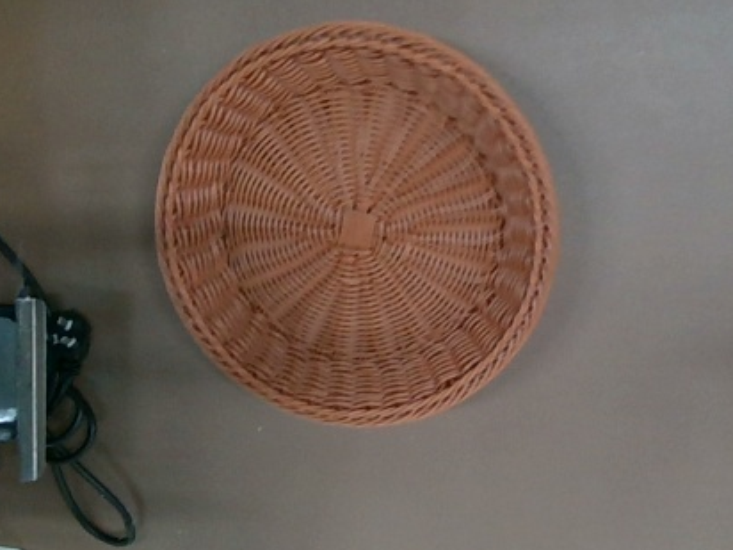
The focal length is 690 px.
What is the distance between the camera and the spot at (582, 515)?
approx. 58.6 centimetres
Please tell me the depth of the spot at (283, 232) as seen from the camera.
approx. 54.8 centimetres
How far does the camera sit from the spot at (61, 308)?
approx. 60.4 centimetres
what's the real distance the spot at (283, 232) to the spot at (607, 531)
approx. 38.2 centimetres
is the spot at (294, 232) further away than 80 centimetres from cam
nope
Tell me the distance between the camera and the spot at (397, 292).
approx. 54.8 centimetres
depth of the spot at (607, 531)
approx. 58.7 centimetres
